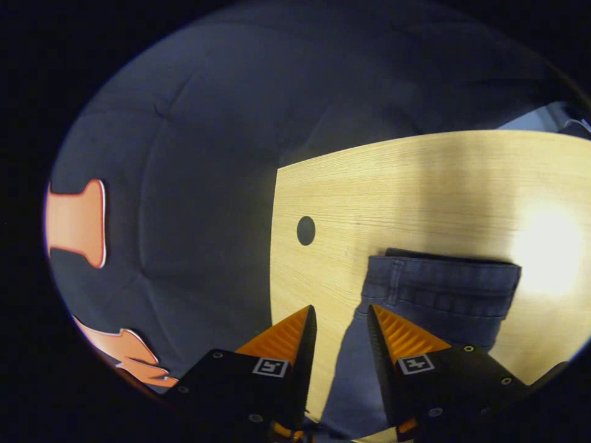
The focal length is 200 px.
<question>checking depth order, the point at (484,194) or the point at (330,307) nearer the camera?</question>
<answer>The point at (484,194)</answer>
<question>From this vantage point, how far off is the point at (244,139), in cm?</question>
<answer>40.6 centimetres</answer>
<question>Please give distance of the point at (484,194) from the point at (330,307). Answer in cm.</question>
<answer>27.6 centimetres</answer>
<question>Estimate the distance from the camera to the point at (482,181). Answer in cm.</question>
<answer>12.1 centimetres</answer>
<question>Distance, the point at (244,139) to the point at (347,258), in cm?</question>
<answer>36.0 centimetres</answer>
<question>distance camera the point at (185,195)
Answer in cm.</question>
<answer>35.3 centimetres</answer>
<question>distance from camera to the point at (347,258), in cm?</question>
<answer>26.3 centimetres</answer>
